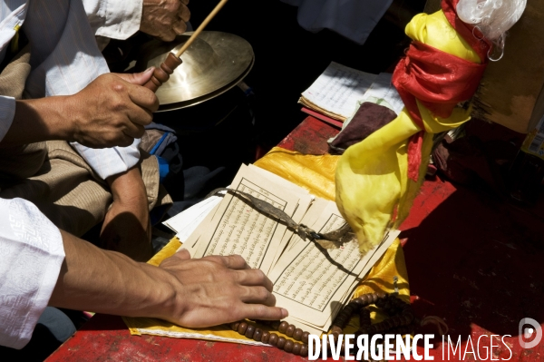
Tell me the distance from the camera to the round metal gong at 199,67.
Approx. 1.42 m.
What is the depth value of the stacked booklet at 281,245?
Approx. 1.10 m.
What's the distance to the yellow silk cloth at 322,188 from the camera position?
Approx. 1.19 m.
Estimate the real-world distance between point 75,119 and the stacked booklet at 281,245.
Approx. 0.32 m.
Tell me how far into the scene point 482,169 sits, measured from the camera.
Approx. 1.20 m.
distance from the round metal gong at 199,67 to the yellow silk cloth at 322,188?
Approx. 0.37 m.
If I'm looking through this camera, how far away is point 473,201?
Approx. 1.20 m.
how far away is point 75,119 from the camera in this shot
Approx. 1.09 m.
